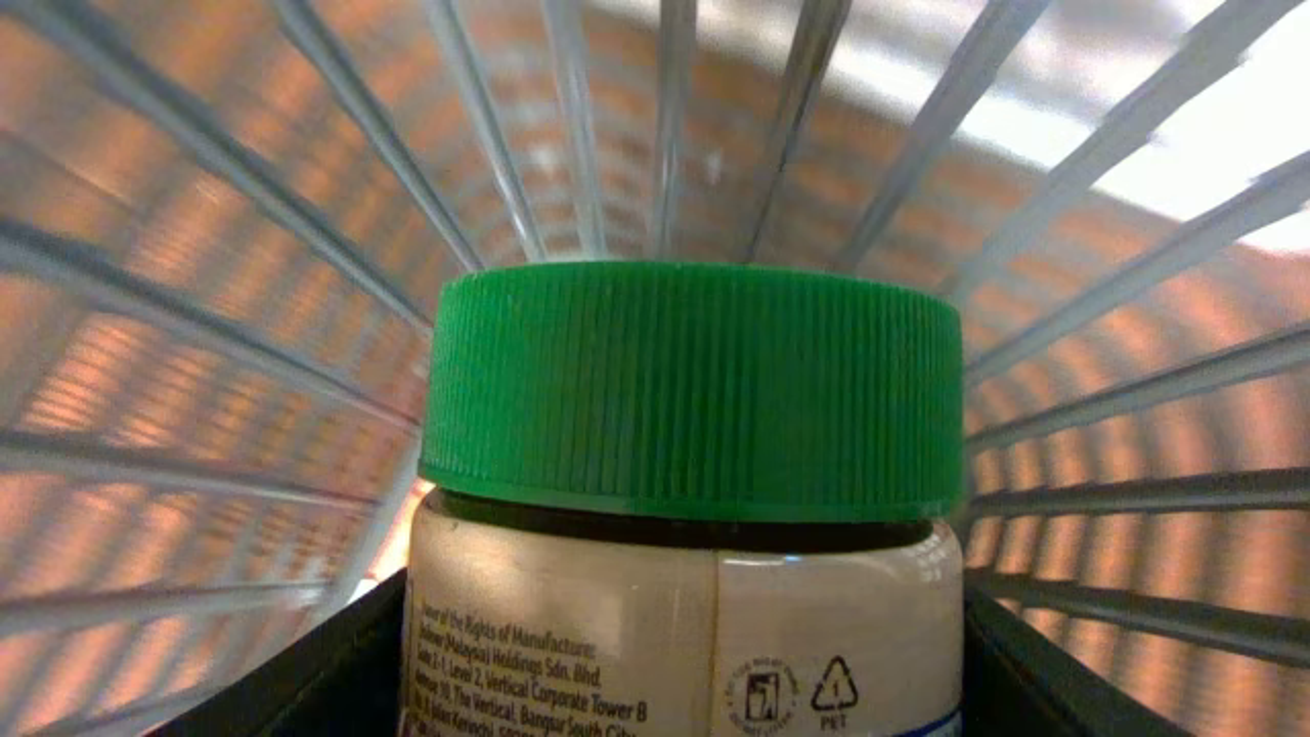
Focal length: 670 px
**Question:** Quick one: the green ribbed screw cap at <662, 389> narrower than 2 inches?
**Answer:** Yes

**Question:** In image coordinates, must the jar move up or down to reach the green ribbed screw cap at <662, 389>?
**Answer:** up

